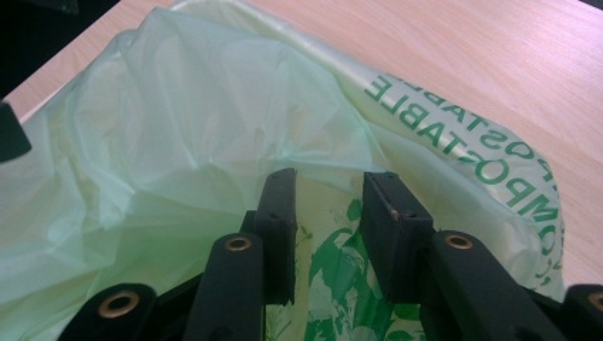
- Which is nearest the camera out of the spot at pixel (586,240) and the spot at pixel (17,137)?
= spot at pixel (17,137)
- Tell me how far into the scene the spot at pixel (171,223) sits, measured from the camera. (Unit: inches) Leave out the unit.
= 3.9
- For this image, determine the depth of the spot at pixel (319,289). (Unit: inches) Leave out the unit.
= 3.6
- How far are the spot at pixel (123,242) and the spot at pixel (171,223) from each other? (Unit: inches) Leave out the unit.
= 0.6
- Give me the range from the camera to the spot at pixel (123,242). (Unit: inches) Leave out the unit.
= 3.8
